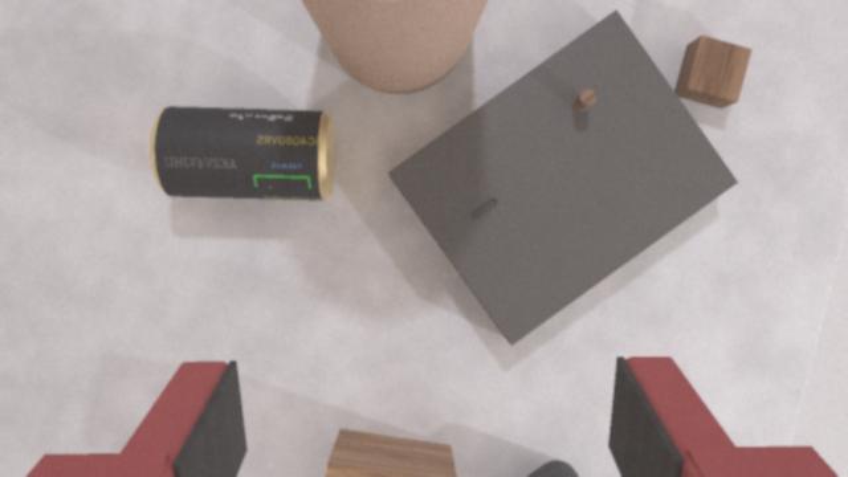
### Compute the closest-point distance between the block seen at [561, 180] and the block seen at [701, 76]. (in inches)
0.6 in

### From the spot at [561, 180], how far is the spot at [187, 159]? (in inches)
10.5 in

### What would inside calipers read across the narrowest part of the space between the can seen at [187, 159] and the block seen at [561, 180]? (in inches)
1.7 in

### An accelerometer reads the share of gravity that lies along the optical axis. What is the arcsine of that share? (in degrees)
89°

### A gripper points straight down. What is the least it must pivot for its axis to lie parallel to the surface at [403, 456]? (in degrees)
0°

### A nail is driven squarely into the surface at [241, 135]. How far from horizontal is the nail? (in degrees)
74°

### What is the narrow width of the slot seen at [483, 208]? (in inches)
0.3 in

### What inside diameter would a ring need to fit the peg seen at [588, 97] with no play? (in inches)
0.4 in

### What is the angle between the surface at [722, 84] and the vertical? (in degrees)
90°

